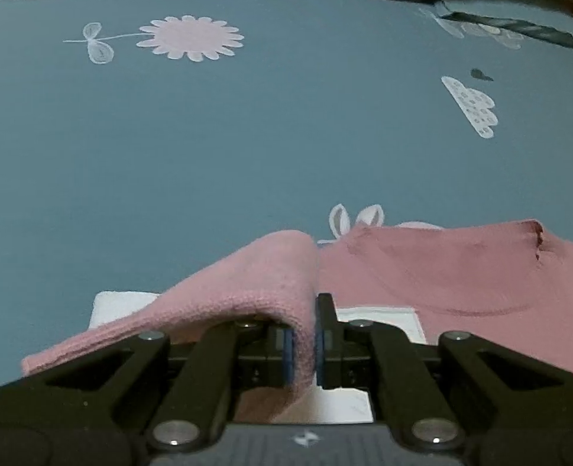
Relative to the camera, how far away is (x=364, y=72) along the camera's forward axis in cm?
55.7

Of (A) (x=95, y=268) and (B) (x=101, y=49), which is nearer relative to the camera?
(A) (x=95, y=268)

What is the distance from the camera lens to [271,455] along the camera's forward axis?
0.060 metres

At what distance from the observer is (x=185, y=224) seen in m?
0.363

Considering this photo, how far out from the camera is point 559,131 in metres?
0.544

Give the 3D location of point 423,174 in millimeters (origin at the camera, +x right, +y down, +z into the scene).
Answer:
(142, -60, 440)

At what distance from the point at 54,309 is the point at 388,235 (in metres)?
0.281

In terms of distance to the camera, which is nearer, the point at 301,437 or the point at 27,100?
the point at 301,437

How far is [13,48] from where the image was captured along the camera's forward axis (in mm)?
516

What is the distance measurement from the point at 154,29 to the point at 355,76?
0.983 ft

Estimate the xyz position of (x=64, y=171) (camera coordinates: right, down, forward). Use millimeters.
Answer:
(-214, -56, 382)

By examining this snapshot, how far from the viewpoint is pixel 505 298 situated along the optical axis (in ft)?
1.133

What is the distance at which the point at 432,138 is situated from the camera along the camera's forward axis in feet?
1.581

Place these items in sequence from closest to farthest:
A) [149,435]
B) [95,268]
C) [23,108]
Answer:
1. [149,435]
2. [95,268]
3. [23,108]

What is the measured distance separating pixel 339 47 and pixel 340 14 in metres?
0.129

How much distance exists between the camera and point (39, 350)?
10.80 inches

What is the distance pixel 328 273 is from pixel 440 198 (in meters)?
0.159

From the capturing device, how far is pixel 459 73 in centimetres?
60.2

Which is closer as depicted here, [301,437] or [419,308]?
[301,437]

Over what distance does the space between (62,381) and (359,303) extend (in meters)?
0.270

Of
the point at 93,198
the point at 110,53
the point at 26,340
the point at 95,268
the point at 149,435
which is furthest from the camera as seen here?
the point at 110,53

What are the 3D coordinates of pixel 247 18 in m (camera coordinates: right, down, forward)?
(-0.063, -0.331, 0.625)

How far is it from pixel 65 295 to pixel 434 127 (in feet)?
1.419
